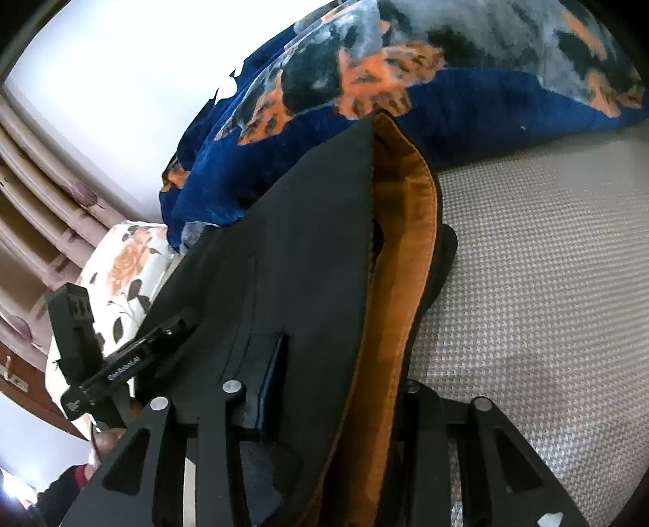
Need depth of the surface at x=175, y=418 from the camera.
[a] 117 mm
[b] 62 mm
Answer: b
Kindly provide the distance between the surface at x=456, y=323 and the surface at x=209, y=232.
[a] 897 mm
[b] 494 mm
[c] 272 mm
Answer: c
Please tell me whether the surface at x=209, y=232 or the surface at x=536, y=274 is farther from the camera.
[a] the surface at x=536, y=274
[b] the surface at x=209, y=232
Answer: b
